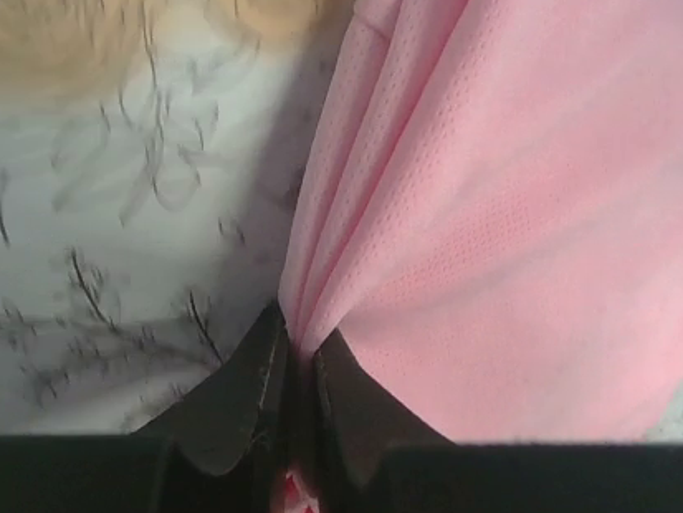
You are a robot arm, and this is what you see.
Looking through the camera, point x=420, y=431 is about 8.4 cm away.
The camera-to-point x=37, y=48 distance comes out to 9.0 cm.
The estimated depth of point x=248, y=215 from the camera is 12.9 cm.
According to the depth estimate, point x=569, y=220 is 17.9 cm from the camera.
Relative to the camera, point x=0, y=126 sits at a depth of 9.2 cm.
